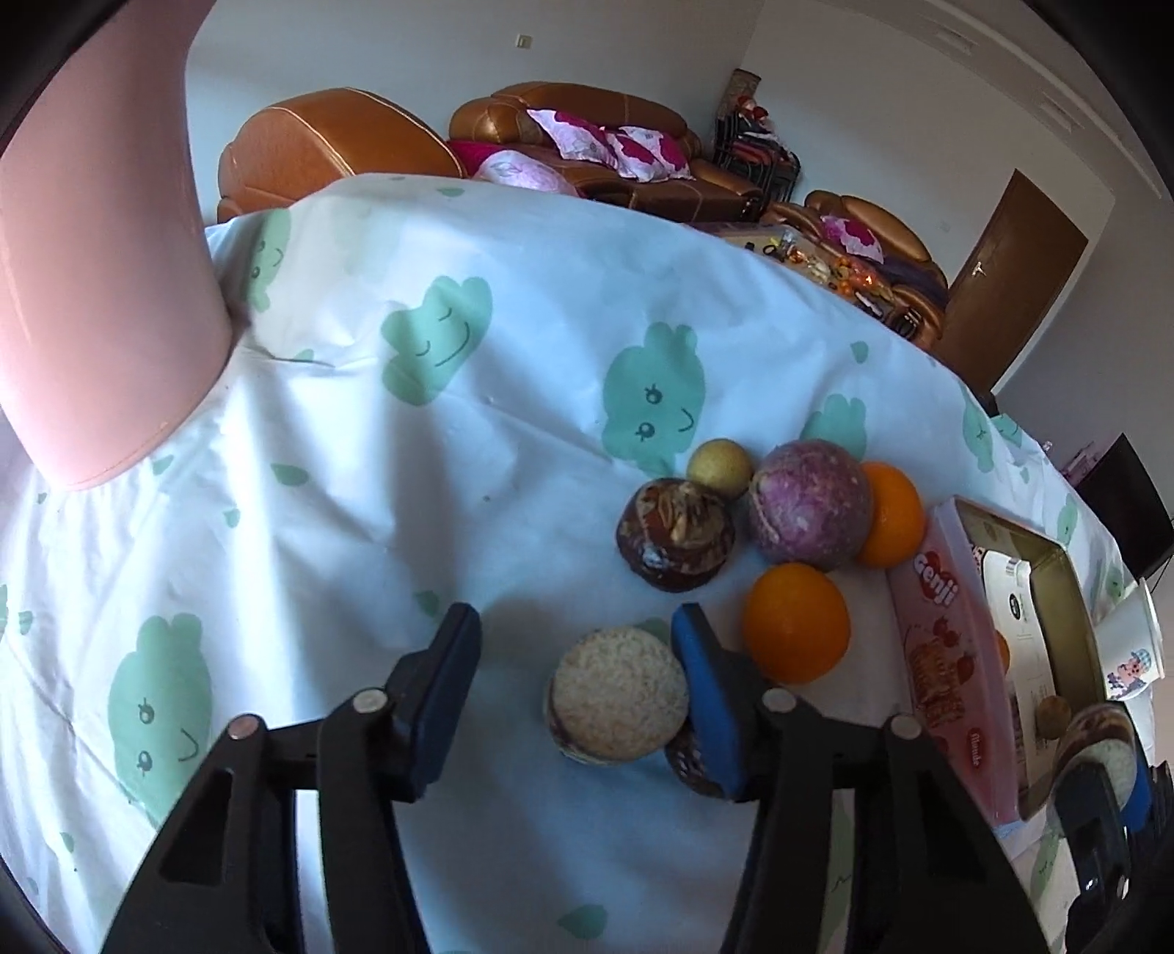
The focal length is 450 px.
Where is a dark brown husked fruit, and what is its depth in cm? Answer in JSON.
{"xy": [676, 544], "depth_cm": 13.5}
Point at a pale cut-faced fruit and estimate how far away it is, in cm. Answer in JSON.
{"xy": [618, 694], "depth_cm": 9.4}
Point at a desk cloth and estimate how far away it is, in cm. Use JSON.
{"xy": [367, 514], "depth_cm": 12.1}
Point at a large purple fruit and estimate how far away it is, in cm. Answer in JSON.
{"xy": [808, 503], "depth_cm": 13.3}
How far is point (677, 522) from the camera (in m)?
0.136
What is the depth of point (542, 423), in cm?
17.1
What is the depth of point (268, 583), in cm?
10.3
